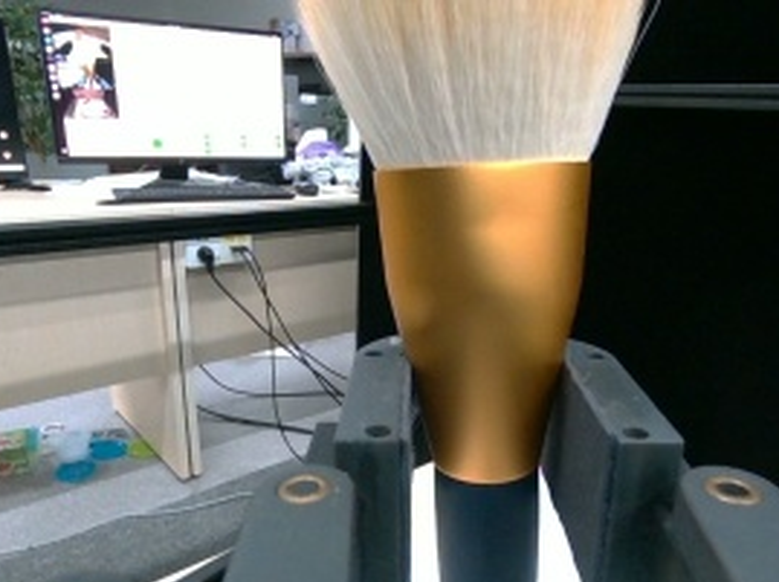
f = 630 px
Would you say the gold ferrule at (482,221) is wider than 1 centimetre?
Answer: yes
please estimate depth for the gold ferrule at (482,221)
(Unit: cm) Just the number.
Answer: 8.5
Between the brush at (476,79) and the gold ferrule at (482,221), what's the distance? (Unit: cm) Just the number.
Answer: 1.8
